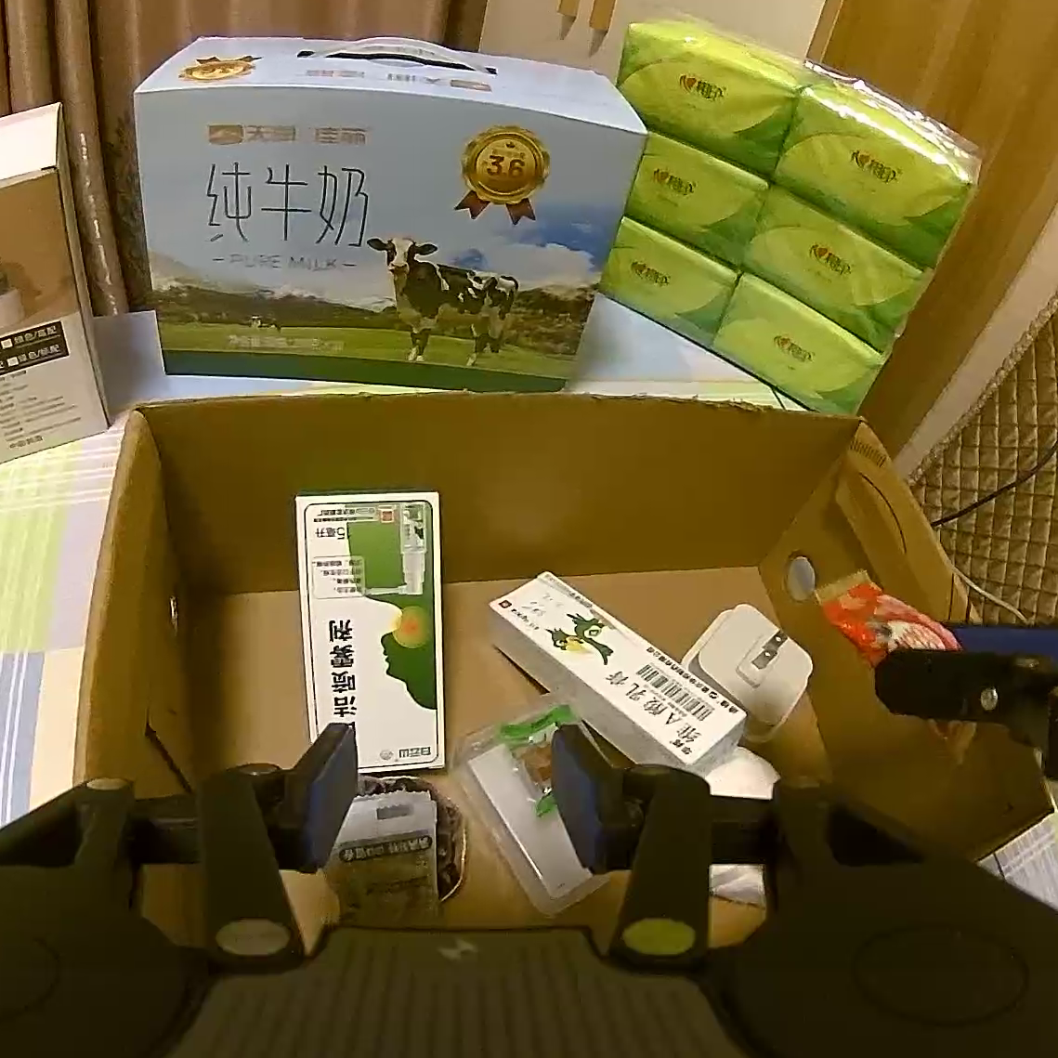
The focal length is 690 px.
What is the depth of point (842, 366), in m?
0.452
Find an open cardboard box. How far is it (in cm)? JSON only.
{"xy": [133, 575], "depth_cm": 20.6}
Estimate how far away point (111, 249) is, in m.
1.085
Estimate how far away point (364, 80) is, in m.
0.284
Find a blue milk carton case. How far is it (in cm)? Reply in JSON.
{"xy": [382, 223], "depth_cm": 34.1}
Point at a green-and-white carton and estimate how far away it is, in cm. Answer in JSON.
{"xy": [374, 631], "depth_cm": 26.4}
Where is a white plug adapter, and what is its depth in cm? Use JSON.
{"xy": [750, 658], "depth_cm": 31.9}
